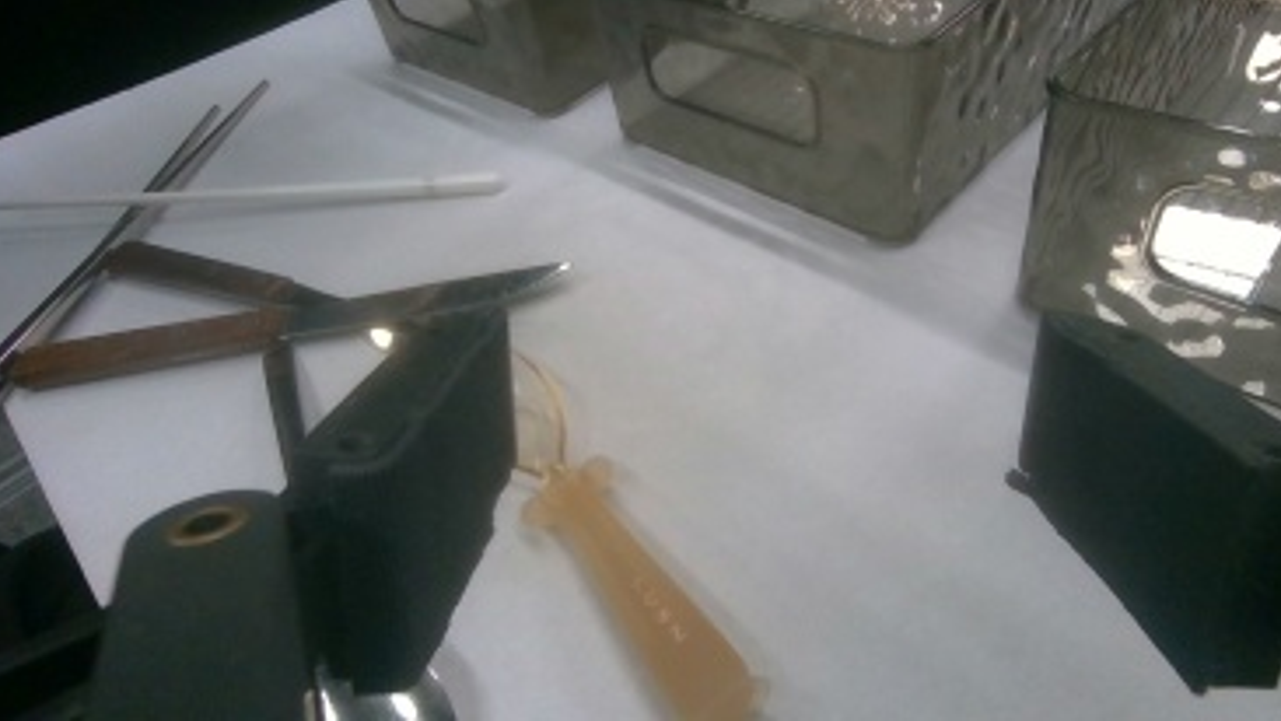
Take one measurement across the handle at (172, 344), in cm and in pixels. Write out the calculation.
Physical size ≈ 10.4 cm
Edges: (11, 372), (280, 327)
Apparent size = √((280 − 11)² + (372 − 327)²) = 273 px
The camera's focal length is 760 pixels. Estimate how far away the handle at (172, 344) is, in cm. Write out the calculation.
Distance = focal length × physical size / apparent size = 760 × 10.4 / 273 = 29.0 cm
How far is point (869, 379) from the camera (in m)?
0.23
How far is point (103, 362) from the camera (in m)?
0.27
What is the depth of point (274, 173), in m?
0.37
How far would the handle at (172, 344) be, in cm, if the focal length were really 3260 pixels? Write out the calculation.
Distance = focal length × physical size / apparent size = 3260 × 10.4 / 273 = 124.2 cm
